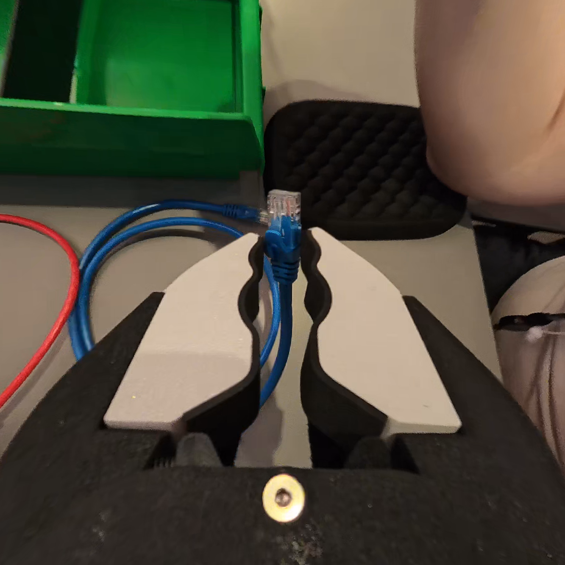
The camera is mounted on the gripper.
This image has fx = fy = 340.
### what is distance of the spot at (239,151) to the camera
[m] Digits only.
0.225

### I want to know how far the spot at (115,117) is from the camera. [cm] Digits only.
17.7

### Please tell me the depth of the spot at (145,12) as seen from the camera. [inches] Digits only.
11.6

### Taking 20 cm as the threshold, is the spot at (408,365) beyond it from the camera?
No

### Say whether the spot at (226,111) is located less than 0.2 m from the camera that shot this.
No

